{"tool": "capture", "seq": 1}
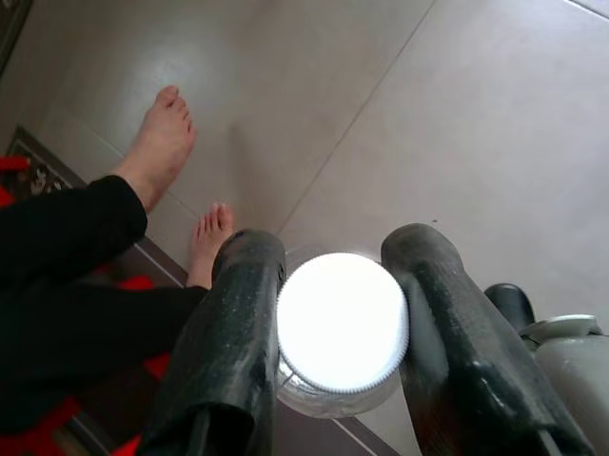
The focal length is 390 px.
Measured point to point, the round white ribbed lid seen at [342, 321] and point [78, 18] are 1070 mm apart.
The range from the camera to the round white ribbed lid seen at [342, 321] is 74 mm.
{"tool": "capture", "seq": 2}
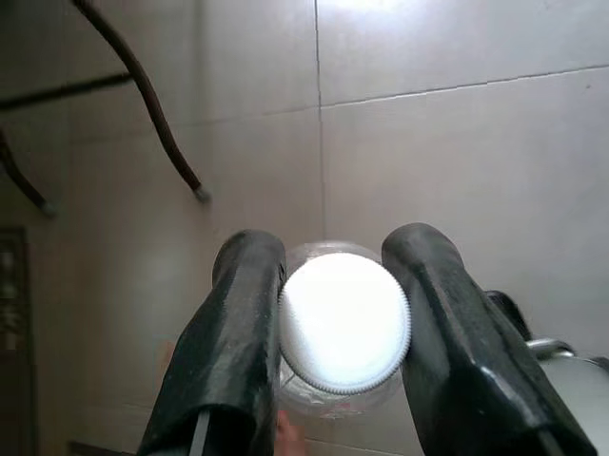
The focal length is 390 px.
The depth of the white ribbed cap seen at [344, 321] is 76 mm.
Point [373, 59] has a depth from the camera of 642 mm.
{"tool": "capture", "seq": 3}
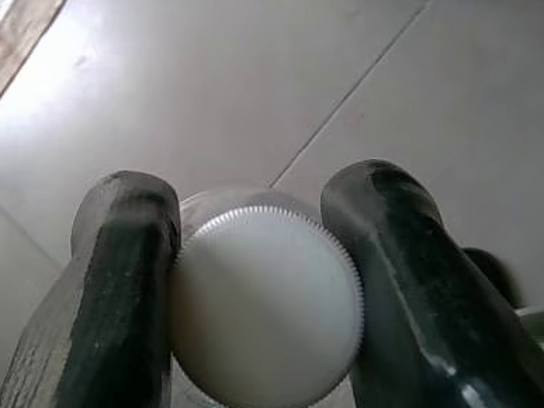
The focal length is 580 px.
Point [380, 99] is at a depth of 622 mm.
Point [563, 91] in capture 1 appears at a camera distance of 551 mm.
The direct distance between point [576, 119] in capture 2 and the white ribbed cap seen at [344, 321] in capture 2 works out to 632 mm.
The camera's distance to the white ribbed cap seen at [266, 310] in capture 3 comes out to 80 mm.
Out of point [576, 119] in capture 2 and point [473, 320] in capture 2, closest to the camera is point [473, 320] in capture 2.
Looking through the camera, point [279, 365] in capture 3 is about 79 mm away.
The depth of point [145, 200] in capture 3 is 81 mm.
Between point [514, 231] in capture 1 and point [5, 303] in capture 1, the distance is 630 mm.
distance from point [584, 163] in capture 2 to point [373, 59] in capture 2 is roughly 355 mm
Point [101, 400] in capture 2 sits 865 mm from the camera.
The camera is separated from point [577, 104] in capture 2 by 552 mm.
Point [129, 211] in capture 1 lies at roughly 517 mm from the camera.
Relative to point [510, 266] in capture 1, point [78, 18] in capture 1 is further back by 291 mm.
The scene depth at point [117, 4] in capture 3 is 670 mm.
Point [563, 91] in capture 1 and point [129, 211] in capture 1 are 630 mm apart.
